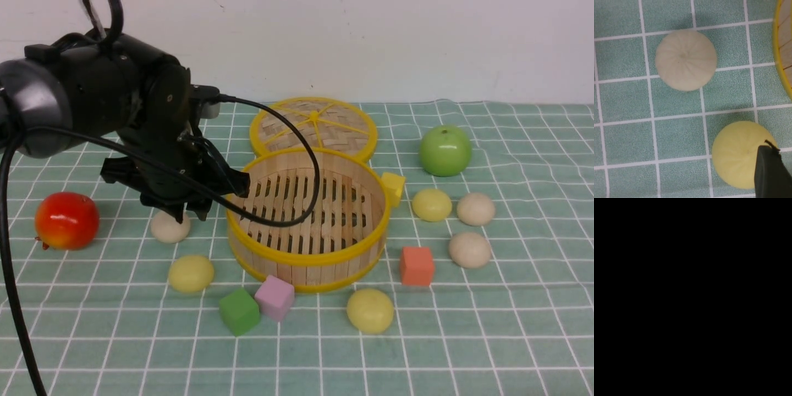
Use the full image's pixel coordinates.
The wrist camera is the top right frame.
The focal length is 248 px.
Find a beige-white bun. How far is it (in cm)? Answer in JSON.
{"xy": [685, 59], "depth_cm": 19.0}
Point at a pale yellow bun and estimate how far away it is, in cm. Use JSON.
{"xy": [738, 154], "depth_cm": 18.7}
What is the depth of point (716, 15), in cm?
22.0
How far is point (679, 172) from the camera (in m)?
0.22
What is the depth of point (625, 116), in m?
0.22
